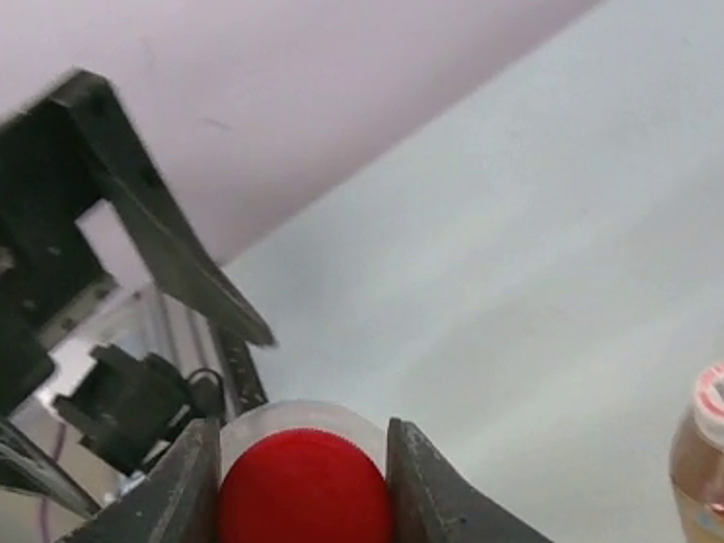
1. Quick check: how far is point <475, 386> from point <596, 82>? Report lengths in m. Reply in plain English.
Measured point to point, point <475, 386> and point <596, 82> are 0.338 metres apart.
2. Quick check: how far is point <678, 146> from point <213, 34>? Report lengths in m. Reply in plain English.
Measured point to point, point <678, 146> and point <213, 34> are 0.442 metres apart.
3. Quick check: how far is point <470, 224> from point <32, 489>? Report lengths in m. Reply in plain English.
Measured point to point, point <470, 224> and point <32, 489> are 0.495 metres apart.
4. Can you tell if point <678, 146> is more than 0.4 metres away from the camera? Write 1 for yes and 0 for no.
1
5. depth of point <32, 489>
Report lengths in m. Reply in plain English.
By my estimate, point <32, 489> is 0.271 metres from the camera.
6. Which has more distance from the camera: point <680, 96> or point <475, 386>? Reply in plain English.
From the camera's viewpoint, the farther of point <475, 386> and point <680, 96> is point <680, 96>.
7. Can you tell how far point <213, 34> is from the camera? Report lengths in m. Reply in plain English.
The camera sees point <213, 34> at a depth of 0.766 metres.
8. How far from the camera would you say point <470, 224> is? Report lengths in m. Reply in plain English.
Relative to the camera, point <470, 224> sits at a depth of 0.697 metres.
